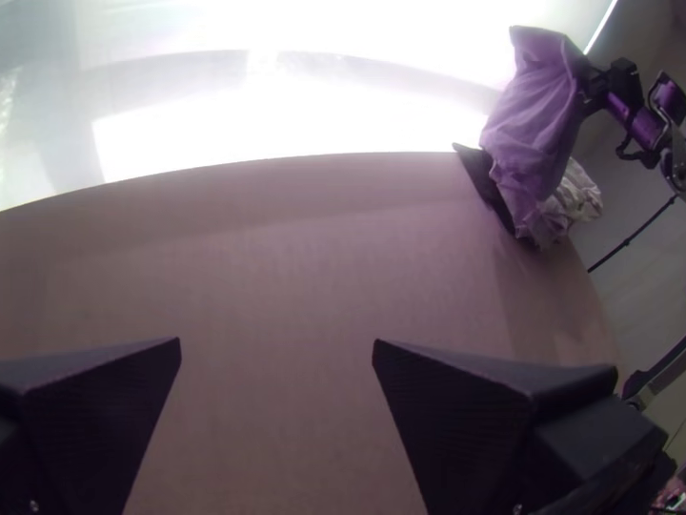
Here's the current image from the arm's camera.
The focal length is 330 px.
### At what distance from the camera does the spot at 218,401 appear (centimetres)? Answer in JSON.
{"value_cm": 29.0}

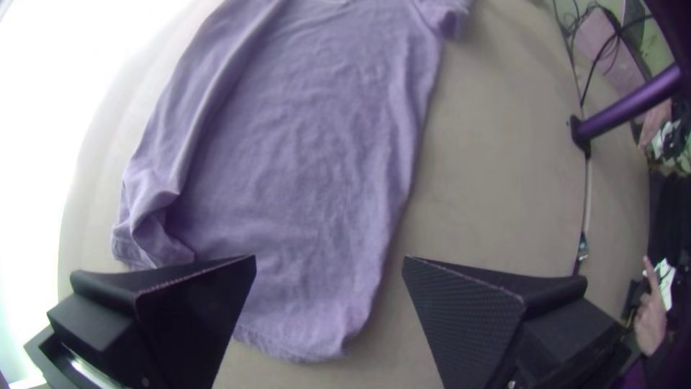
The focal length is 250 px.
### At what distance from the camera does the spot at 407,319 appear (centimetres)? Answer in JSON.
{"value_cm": 19.6}

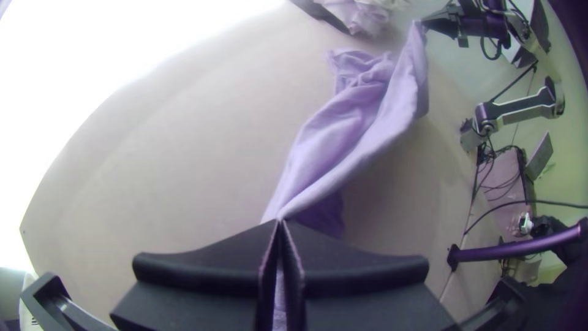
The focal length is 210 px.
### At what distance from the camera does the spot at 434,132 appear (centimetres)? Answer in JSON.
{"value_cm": 40.6}

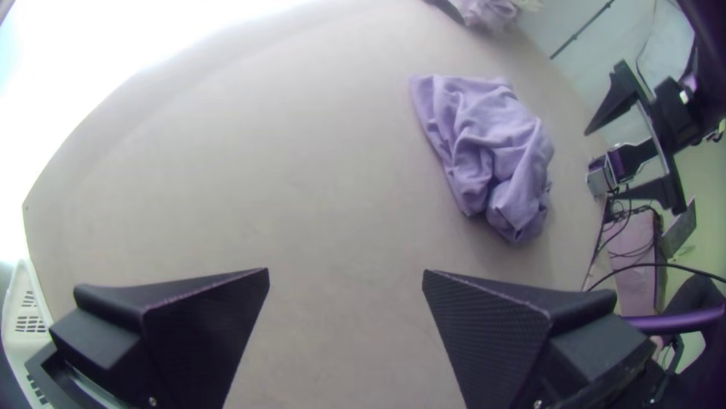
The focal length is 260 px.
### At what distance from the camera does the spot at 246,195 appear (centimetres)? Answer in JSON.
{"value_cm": 25.7}

